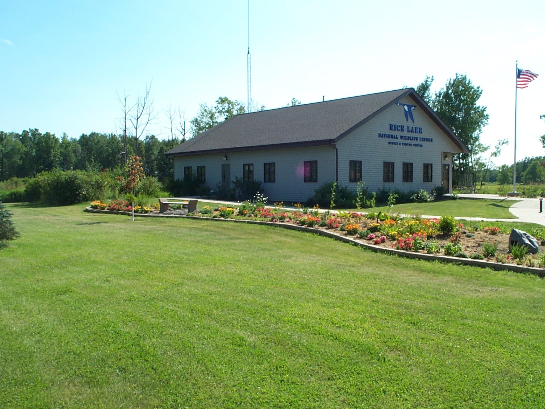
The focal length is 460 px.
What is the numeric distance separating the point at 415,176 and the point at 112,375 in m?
26.9

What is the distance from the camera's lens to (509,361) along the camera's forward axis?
14.1 feet

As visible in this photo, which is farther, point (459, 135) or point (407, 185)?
point (459, 135)

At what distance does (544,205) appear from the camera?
74.3 feet

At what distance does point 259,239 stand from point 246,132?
19.7 metres

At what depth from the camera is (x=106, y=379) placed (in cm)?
399

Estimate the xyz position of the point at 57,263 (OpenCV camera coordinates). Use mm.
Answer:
(-3792, 1032, 8124)

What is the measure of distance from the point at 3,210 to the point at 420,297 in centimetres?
871

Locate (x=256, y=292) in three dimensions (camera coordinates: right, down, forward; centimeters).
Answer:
(-22, 122, 637)

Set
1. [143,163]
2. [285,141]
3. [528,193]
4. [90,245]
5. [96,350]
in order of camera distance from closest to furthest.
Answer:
[96,350]
[90,245]
[285,141]
[528,193]
[143,163]

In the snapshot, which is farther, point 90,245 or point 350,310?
point 90,245

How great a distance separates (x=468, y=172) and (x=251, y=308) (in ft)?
176

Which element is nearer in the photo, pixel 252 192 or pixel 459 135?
pixel 252 192

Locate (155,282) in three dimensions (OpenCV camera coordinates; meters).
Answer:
(-1.74, 1.16, 6.86)

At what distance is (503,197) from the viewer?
29.5 m

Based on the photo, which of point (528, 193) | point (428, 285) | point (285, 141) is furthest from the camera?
point (528, 193)

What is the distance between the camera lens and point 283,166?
25.8 metres

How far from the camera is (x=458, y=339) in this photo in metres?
4.80

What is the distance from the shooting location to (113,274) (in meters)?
7.37

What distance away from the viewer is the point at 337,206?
2162 cm

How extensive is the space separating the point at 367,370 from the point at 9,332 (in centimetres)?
375

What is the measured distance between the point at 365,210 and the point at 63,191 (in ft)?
52.6

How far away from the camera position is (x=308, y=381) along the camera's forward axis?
393 cm
